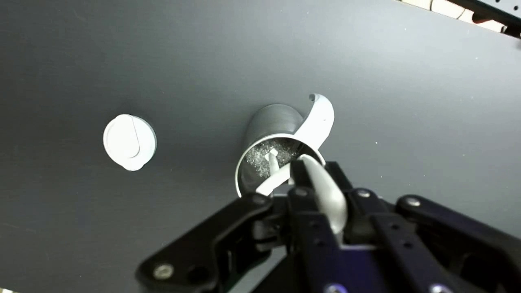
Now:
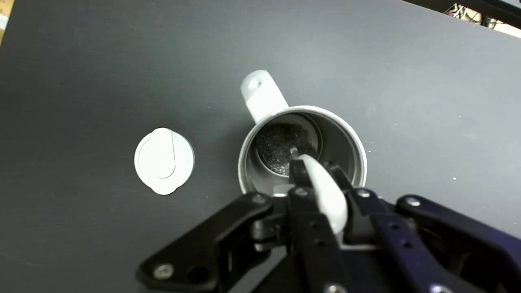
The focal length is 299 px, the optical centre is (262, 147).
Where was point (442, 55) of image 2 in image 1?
[369, 36]
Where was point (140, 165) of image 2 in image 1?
[109, 146]
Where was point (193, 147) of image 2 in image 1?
[154, 129]
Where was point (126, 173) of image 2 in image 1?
[98, 154]
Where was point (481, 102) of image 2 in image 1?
[401, 78]
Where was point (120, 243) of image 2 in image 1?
[103, 211]
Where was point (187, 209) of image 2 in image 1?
[155, 181]
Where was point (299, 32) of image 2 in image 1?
[239, 18]
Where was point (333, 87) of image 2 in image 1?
[273, 70]
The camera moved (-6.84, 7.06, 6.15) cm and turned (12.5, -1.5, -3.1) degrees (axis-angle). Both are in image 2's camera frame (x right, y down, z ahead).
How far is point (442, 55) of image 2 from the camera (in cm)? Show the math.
Match in image 1: (369, 36)
Lens distortion: small
With the camera's turn undone = (369, 36) rotated by (-12.5, 1.5, 3.1) degrees = (376, 111)
Disparity in x = 376 - 442 = -66 px
Pixels from centre = 376 - 262 = 114 px
Depth = (focal length * move right - pixels from centre * move ahead) / disparity = (299 * (-6.84) - 114 * 6.15) / (-66) = (-2045.16 - 701.1) / (-66) = -2746.26 / (-66) = 41.6 cm
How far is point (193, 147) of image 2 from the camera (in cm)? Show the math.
Match in image 1: (154, 129)
Lens distortion: small
With the camera's turn undone = (154, 129) rotated by (-12.5, 1.5, 3.1) degrees = (161, 189)
Disparity in y = 189 - 147 = 42 px
Pixels from centre = 189 - 147 = 42 px
Depth = (focal length * move down - pixels from centre * move ahead) / disparity = (299 * 7.06 - 42 * 6.15) / 42 = (2110.94 - 258.3) / 42 = 1852.64 / 42 = 44.1 cm
